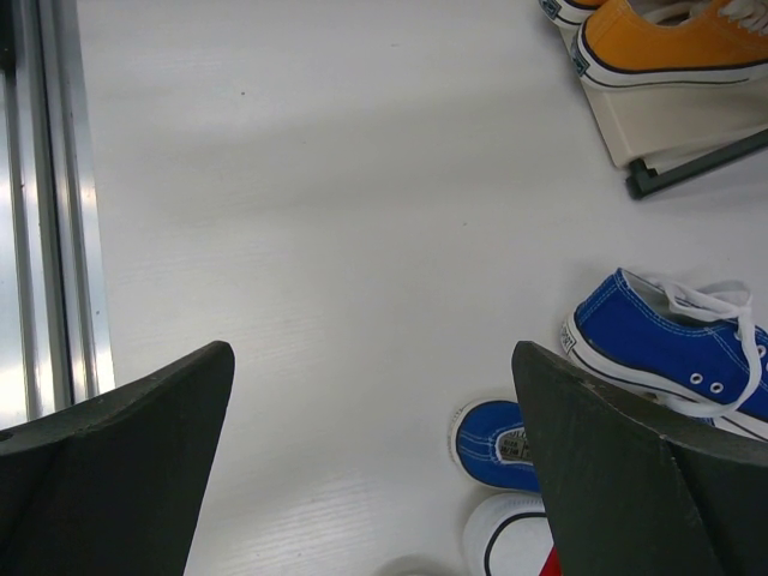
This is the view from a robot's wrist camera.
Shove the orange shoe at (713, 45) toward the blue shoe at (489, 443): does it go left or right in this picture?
Left.
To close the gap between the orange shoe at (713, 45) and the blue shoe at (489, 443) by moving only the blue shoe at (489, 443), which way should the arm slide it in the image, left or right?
Right.
